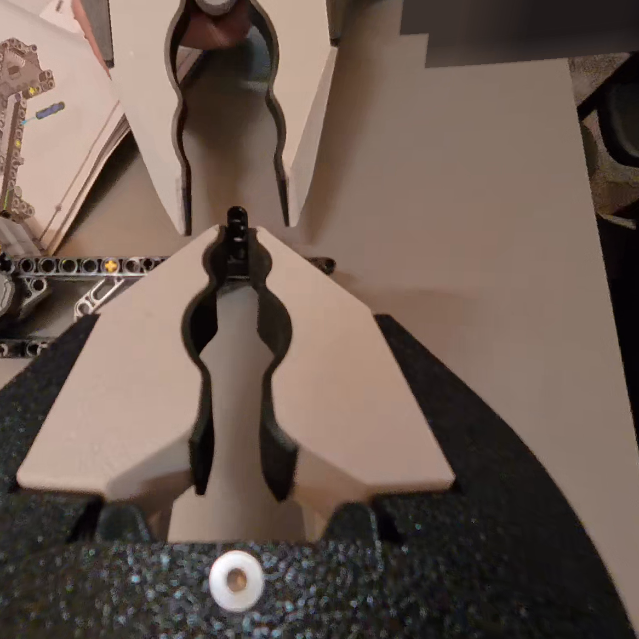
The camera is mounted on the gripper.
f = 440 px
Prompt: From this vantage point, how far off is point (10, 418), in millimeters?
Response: 67 mm.

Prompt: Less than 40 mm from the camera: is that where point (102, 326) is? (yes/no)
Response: No.

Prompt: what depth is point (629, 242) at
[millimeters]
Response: 345 mm.

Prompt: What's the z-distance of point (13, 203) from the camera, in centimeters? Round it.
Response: 19 cm.

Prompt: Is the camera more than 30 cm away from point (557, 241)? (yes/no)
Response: No.

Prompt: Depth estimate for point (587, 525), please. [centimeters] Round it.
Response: 21 cm.

